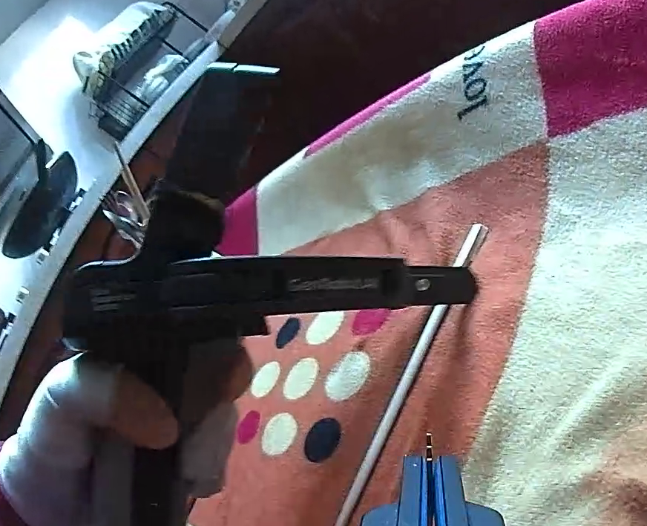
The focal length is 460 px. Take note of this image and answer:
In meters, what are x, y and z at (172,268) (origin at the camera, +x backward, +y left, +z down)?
(-0.145, 0.050, 0.000)

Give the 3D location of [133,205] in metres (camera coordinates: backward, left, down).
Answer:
(-0.463, 0.206, -0.068)

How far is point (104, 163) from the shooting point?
1.538 m

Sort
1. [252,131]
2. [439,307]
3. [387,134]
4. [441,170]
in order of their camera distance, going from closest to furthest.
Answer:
[252,131] < [439,307] < [441,170] < [387,134]

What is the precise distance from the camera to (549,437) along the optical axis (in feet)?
0.470

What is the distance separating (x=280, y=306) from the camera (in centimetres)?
14.6

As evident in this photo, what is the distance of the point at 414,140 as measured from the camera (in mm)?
316

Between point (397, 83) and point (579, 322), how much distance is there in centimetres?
108.0

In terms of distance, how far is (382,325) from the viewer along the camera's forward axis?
0.893 feet

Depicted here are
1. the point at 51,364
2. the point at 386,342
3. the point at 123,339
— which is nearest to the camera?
the point at 123,339

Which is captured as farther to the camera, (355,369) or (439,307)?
(355,369)

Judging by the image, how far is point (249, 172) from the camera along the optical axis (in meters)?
1.254

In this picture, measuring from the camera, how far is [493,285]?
216 mm

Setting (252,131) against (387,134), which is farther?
(387,134)

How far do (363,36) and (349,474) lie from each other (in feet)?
3.481

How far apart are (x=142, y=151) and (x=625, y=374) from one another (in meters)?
1.142

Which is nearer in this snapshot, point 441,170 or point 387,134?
point 441,170

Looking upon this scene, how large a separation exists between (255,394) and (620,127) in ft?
1.034

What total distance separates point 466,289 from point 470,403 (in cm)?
6.0

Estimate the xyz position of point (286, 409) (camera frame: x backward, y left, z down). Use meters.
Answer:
(-0.307, 0.028, 0.100)

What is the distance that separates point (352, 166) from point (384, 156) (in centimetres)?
3.9

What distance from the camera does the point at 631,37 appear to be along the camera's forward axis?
0.604 feet

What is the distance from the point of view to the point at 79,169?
1478 millimetres
